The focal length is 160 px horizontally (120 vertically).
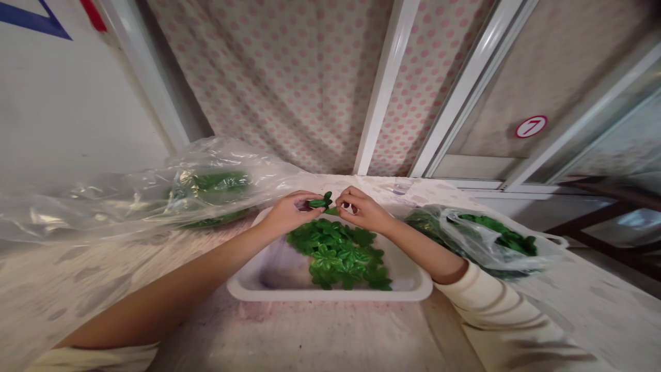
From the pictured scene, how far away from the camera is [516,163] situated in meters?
0.830

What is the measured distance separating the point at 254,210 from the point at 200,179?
0.173 m

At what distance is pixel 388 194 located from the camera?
0.592 m

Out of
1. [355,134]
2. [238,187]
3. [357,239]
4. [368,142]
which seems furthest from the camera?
[355,134]

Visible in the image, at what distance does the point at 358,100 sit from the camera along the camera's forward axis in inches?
25.60

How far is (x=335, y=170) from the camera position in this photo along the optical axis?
35.81 inches

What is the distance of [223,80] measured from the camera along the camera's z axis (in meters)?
0.595

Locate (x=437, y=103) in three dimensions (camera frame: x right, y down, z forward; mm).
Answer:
(468, -450, 664)

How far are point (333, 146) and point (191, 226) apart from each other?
0.655 meters

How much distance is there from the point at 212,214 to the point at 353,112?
0.696 m

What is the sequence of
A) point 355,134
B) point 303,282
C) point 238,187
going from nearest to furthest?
point 303,282 → point 238,187 → point 355,134

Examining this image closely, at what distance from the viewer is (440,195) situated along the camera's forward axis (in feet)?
2.028

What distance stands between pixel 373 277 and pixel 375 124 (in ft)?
2.095

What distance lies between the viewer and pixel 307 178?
0.396 metres

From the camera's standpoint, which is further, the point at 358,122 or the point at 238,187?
the point at 358,122

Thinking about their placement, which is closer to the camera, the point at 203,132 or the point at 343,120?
the point at 343,120

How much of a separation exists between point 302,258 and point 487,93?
0.997 m

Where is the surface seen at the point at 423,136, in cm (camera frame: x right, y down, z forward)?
(46.5, -31.2, 75.9)

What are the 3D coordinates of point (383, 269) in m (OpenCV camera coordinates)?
(0.111, 0.204, 0.300)

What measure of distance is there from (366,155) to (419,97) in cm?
35.6

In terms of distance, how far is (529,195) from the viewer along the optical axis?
0.941 meters

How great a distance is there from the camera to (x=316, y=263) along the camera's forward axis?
29.6 cm

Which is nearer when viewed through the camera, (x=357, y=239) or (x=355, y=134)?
(x=357, y=239)
